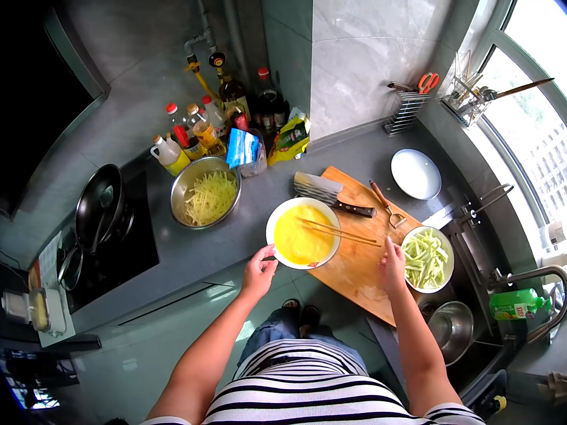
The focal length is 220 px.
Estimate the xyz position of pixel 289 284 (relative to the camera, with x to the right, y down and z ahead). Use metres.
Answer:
(0.036, 0.460, 1.349)

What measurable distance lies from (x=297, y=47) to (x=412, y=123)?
0.589 meters

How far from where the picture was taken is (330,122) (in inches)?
26.11

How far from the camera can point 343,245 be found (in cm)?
61.2

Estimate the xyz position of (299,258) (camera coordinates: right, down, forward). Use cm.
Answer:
(4.4, 12.5, 58.4)

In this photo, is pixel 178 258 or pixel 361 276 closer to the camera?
pixel 361 276

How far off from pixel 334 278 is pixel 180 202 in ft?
1.711

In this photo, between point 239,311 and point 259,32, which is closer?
point 239,311

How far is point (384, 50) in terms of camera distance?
436mm

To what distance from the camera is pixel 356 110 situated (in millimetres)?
654

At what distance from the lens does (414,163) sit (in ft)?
2.130

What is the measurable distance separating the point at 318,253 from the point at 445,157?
66.7 centimetres

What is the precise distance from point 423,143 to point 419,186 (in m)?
0.254

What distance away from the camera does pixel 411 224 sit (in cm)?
60.7

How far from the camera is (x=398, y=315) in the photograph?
385 millimetres

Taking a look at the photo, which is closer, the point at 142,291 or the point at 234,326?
the point at 234,326

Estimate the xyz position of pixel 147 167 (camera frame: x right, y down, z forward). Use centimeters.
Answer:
(-60.0, -20.0, 80.7)

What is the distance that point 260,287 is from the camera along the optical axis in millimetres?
459

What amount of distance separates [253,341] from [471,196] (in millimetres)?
933

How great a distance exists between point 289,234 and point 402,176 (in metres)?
0.424

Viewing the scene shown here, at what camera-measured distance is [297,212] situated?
63.1cm
